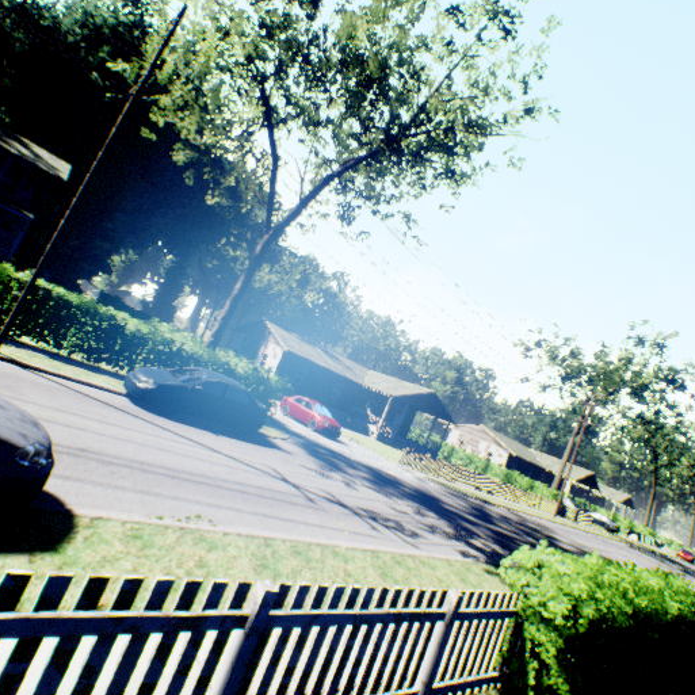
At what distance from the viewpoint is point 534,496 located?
40127 mm

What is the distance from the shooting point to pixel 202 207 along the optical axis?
50971 millimetres

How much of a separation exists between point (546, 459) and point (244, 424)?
65.9 m

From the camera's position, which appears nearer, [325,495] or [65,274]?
[325,495]

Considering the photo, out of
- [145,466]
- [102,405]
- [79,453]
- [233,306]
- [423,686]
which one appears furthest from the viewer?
[233,306]

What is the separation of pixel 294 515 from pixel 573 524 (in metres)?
39.4

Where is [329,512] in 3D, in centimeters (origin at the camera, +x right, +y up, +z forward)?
(-42, -403, 1079)

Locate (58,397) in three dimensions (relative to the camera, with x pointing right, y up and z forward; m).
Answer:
(-6.99, -1.20, 10.71)

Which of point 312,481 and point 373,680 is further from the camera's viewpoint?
point 312,481

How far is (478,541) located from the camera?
49.3ft

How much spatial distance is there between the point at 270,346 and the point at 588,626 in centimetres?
3770

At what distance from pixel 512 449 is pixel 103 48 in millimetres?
71181

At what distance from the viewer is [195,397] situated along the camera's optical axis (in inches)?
563

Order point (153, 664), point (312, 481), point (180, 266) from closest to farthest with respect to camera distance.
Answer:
point (153, 664) → point (312, 481) → point (180, 266)

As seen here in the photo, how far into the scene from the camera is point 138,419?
1189cm

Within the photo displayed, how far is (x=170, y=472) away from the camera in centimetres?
883

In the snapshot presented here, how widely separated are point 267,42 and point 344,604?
1985 centimetres

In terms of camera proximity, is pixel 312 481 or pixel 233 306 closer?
pixel 312 481

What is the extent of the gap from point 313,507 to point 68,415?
5881mm

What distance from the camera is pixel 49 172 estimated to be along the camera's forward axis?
28862 mm

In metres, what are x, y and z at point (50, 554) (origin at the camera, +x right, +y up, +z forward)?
(-3.03, -2.11, 4.58)

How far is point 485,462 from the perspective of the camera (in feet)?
166

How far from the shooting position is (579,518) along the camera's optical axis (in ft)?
155
